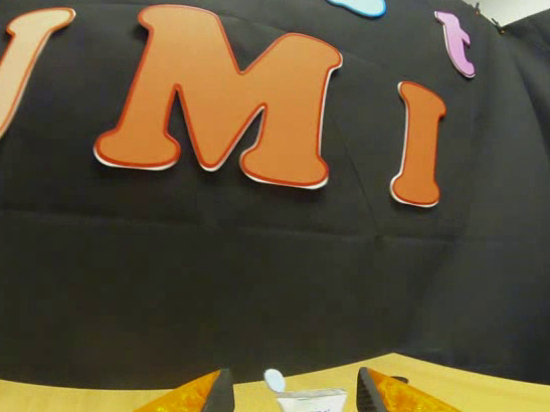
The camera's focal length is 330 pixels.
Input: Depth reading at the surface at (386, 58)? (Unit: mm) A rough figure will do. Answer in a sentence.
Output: It's 652 mm away.
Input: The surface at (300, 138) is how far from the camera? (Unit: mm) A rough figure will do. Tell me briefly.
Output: About 544 mm from the camera.
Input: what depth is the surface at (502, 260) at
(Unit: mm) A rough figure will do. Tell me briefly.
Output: Roughly 739 mm.
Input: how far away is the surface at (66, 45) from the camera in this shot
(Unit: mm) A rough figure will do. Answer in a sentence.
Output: I'd say 365 mm.
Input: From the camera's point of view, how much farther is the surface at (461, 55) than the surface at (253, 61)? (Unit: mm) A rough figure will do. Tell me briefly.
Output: Approximately 281 mm.
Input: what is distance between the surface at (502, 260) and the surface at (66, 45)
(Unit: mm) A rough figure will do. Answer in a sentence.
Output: That's roughly 1140 mm.
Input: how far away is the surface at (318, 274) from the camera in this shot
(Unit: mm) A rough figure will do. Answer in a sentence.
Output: It's roughly 558 mm from the lens.
